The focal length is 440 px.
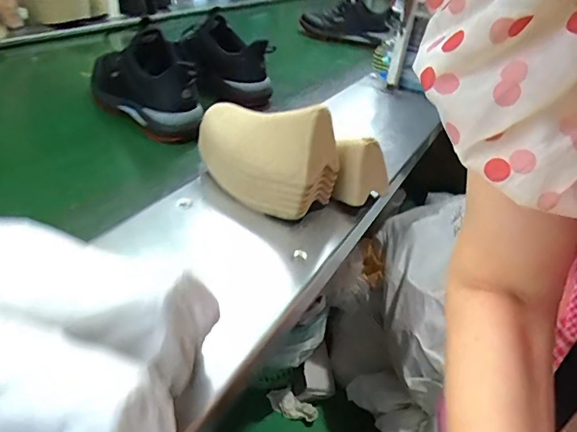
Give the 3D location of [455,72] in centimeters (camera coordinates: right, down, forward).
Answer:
(7.3, -6.3, 19.5)

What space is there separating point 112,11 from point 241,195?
87.1cm

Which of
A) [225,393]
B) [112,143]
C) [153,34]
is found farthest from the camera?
[112,143]

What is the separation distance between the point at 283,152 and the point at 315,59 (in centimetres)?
86.0

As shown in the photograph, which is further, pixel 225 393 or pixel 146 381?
pixel 225 393

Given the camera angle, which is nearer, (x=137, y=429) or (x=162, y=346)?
(x=137, y=429)

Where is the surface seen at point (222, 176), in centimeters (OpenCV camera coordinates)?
(-8.6, -5.2, 58.3)

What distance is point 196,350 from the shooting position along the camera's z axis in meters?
0.320

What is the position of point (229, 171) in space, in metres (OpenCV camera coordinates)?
(-0.077, -0.058, 0.580)

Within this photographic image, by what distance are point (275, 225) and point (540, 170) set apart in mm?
392

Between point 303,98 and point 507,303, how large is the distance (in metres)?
0.828

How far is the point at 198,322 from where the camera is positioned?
12.31 inches

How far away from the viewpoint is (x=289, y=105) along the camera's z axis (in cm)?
104.2

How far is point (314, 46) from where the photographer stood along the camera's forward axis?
52.76 inches

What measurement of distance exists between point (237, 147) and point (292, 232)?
0.135 meters

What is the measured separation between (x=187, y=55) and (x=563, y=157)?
2.358ft

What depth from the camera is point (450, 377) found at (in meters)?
0.272

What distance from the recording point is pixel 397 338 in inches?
34.59

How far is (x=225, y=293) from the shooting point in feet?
2.299

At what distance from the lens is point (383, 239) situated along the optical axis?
1.062 m

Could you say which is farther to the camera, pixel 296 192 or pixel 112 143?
pixel 112 143

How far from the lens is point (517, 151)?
0.195 meters

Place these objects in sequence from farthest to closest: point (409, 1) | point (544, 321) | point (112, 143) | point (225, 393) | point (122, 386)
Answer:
point (112, 143)
point (409, 1)
point (225, 393)
point (544, 321)
point (122, 386)
